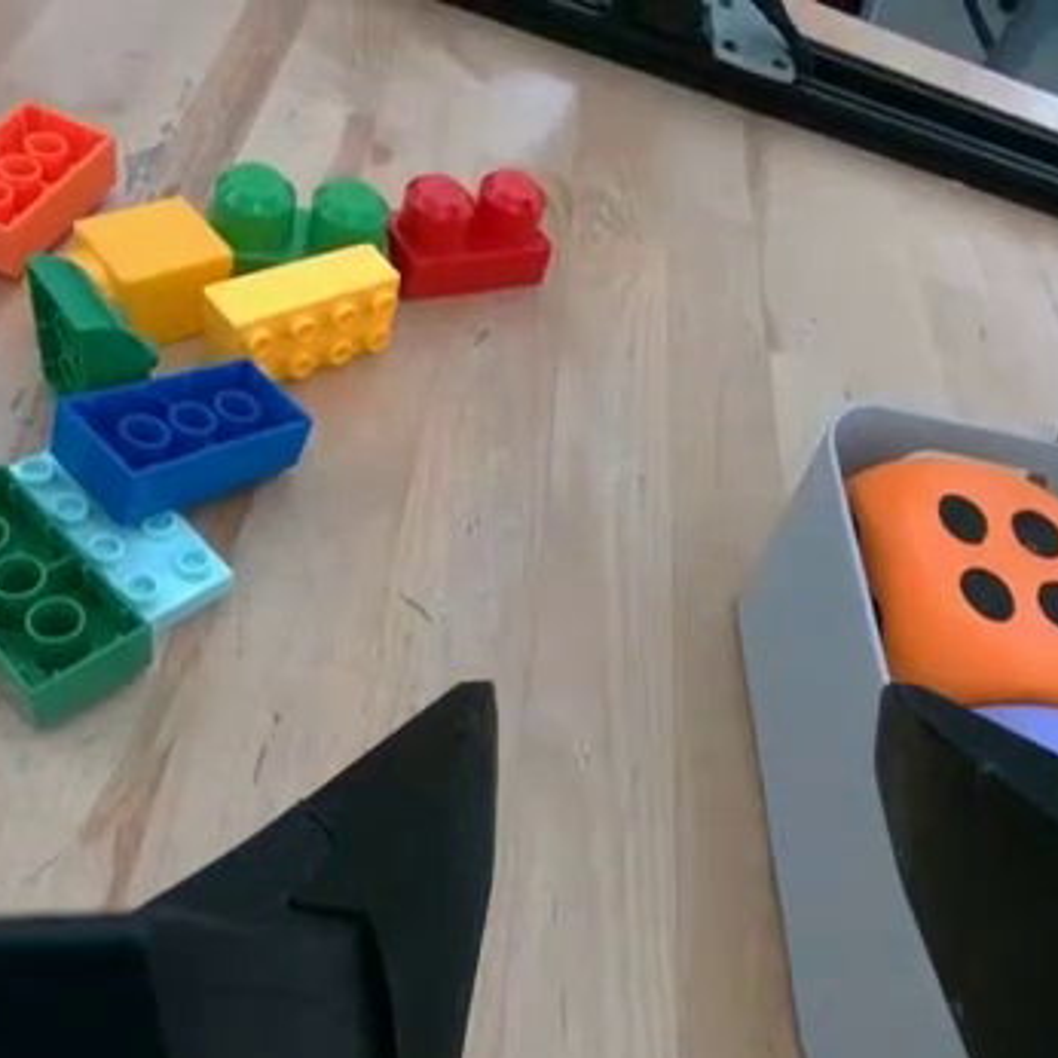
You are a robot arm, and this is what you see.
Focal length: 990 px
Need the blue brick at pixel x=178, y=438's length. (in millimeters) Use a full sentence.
A ruler laid along the blue brick at pixel x=178, y=438 would read about 68 mm.
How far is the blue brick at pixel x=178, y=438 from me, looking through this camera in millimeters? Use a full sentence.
The image puts the blue brick at pixel x=178, y=438 at a depth of 281 mm.
